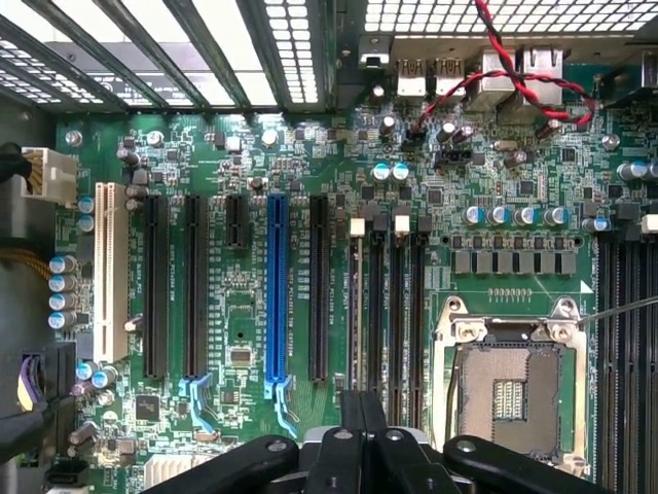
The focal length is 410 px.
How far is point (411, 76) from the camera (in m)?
0.19
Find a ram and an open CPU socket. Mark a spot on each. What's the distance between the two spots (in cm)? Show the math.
Ram: at (356, 300), depth ≈ 20.3 cm
Open CPU socket: at (511, 385), depth ≈ 20.1 cm
Offset across the image ≈ 8.9 cm
Depth offset = 20.3 - 20.1 = 0.2 cm
Straight-line distance = √(offset across the image² + depth offset²) = √(8.9² + 0.2²) = 8.9 cm
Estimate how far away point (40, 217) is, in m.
0.20
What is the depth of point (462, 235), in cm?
20.3
